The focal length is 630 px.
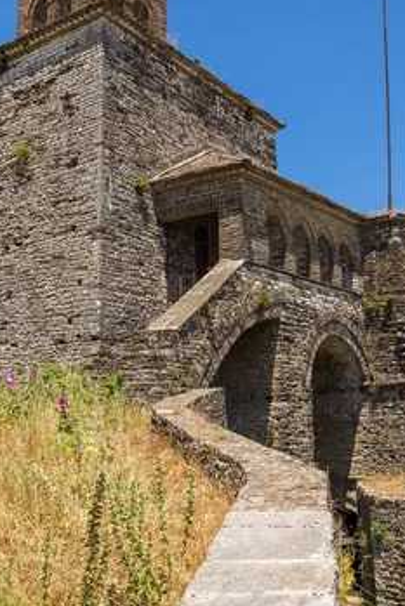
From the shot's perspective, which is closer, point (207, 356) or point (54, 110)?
point (207, 356)

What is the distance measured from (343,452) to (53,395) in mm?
10626

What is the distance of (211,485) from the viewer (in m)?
5.21

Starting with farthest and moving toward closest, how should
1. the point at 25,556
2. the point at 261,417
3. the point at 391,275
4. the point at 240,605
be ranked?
the point at 391,275 → the point at 261,417 → the point at 25,556 → the point at 240,605

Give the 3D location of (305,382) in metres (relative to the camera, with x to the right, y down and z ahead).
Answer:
(2.09, 1.62, 13.14)

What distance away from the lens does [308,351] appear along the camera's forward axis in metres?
13.6

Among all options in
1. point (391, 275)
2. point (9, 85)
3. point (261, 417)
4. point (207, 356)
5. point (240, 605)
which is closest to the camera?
point (240, 605)

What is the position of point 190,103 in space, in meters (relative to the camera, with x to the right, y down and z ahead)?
(-0.31, -4.99, 15.53)

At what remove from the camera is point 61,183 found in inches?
523

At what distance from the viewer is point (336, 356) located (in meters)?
16.8

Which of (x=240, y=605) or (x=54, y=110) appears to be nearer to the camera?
(x=240, y=605)

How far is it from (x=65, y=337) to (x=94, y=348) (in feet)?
2.92

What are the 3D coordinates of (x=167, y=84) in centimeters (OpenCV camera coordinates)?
(-83, -524, 1483)

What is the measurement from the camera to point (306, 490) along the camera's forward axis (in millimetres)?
4288

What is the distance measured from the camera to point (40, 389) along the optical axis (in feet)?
30.0

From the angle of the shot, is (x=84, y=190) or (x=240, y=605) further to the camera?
(x=84, y=190)

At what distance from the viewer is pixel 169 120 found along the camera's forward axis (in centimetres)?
1471

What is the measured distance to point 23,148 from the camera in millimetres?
14002

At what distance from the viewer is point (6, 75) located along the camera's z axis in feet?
48.8

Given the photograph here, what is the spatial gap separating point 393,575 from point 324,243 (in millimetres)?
8437

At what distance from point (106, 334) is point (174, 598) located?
30.5 ft

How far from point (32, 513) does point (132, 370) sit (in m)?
6.62

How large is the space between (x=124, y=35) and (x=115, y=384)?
7.87 meters
